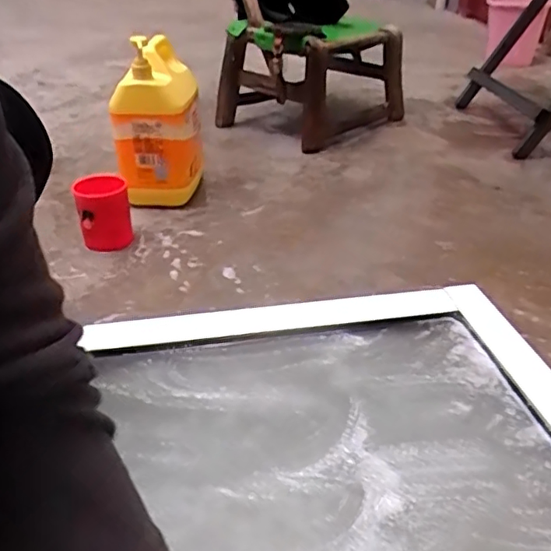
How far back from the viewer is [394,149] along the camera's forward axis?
1.439 metres

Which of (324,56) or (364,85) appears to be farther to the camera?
(364,85)

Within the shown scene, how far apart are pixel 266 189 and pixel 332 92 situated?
74.8 cm

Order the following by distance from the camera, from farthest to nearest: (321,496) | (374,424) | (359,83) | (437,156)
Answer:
(359,83) > (437,156) > (374,424) > (321,496)

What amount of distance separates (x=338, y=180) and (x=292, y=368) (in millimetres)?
622

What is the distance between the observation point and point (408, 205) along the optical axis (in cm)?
111.3

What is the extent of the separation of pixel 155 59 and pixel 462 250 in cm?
62.1

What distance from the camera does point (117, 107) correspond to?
101.2cm

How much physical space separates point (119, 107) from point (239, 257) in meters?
0.347

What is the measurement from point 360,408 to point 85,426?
1.488 ft

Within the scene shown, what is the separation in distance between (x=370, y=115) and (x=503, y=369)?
1012 mm

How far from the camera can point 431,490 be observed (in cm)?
54.5

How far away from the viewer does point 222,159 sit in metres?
1.330

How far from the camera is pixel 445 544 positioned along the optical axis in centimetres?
50.0

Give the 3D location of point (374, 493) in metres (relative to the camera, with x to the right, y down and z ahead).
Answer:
(0.093, 0.205, 0.543)

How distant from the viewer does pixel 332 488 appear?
0.546 m

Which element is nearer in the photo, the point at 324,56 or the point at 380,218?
the point at 380,218

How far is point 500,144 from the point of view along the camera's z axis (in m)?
1.373

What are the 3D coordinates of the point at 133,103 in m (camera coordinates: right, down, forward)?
(-0.247, -0.298, 1.003)

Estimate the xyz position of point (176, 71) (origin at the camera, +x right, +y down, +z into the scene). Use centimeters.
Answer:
(-18.5, -38.1, 107.4)

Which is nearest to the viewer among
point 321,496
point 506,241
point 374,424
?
point 321,496
